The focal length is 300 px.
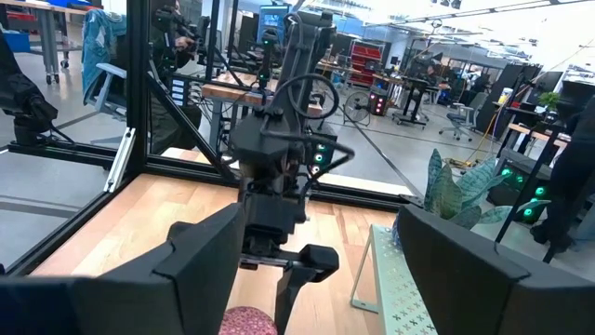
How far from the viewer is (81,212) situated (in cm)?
53.1

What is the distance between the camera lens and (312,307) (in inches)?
17.55

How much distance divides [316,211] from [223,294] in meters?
0.633

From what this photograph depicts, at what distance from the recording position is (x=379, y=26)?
15.971 feet

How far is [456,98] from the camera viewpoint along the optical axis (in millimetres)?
5009

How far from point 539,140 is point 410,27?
8.534 ft

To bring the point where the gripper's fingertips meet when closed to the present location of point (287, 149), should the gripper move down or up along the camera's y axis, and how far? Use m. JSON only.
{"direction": "up", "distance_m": 0.037}

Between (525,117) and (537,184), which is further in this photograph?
(525,117)

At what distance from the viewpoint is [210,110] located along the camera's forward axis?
212.0 cm

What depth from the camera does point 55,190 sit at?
1.940ft

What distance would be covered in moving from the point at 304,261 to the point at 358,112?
5163mm

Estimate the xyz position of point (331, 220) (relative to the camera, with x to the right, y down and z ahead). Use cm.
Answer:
(8.0, 12.4, 68.8)

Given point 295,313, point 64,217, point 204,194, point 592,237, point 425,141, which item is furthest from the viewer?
point 425,141

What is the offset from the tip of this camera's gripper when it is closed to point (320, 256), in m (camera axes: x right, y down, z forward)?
(0.016, 0.083, 0.228)

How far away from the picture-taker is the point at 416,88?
16.853 ft

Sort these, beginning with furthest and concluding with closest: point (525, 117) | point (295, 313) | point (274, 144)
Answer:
point (525, 117) > point (295, 313) > point (274, 144)

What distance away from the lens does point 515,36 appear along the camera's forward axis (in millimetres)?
4572

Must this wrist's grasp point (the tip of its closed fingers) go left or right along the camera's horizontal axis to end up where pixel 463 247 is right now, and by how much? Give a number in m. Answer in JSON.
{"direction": "right", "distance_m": 0.029}

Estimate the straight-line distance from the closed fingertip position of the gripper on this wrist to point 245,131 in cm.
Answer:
23.5

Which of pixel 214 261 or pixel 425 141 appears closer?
pixel 214 261

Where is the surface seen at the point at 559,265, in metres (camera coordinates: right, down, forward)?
(2.063, 0.786, 2.348)

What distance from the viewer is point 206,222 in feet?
0.282

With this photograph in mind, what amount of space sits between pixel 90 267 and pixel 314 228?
397mm

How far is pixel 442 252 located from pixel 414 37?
5591 millimetres

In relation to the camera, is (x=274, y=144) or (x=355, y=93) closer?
(x=274, y=144)

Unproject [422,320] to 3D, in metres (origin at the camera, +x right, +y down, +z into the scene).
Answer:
(0.118, 0.145, 0.280)

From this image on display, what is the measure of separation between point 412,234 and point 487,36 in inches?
229.45
